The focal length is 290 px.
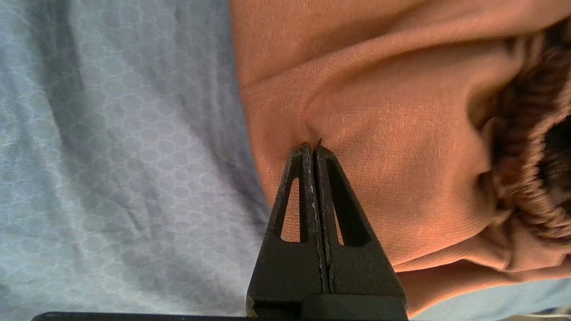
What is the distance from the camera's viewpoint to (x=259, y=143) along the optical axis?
0.435 ft

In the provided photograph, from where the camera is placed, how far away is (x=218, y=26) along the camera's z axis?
0.131m

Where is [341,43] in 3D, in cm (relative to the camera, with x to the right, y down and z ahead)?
(2.3, -5.1, 12.1)

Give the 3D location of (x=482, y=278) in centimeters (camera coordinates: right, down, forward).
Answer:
(11.7, 6.8, 17.1)

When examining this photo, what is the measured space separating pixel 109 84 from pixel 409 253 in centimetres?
15.8

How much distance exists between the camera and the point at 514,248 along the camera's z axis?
15.1 cm

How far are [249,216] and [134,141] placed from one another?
0.231 feet

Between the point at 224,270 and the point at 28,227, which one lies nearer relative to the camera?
the point at 28,227

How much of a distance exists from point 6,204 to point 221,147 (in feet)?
0.302

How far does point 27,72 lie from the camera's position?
0.359 feet

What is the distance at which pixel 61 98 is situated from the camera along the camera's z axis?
0.380 feet

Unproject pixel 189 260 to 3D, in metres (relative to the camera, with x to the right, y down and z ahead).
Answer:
(-0.053, 0.052, 0.157)

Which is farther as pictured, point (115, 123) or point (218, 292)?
point (218, 292)

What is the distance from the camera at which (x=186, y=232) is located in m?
0.152

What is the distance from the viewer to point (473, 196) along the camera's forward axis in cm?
14.7

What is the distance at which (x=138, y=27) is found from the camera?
0.120 meters

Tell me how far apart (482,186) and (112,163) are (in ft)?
0.602

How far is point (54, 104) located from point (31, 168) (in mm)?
29

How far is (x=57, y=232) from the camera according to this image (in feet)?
0.423

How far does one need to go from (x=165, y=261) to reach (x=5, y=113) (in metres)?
0.093
